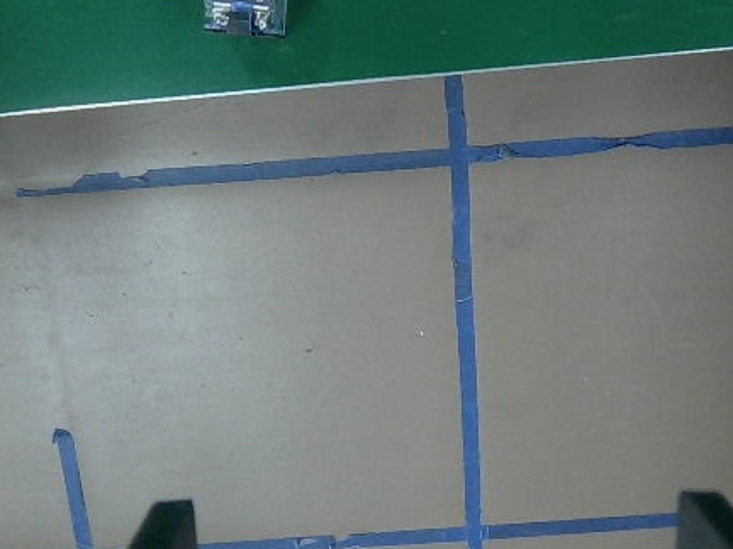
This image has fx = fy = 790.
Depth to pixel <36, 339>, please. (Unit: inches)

Roughly 18.4 inches.

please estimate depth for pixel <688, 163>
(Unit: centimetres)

Roughly 43.6 centimetres.

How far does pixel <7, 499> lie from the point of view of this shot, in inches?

Roughly 19.6 inches.

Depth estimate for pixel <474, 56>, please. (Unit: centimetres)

Roughly 34.8 centimetres.

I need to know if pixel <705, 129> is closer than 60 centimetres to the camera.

Yes.

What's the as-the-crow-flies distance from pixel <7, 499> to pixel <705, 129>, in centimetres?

Roughly 46.9 centimetres.

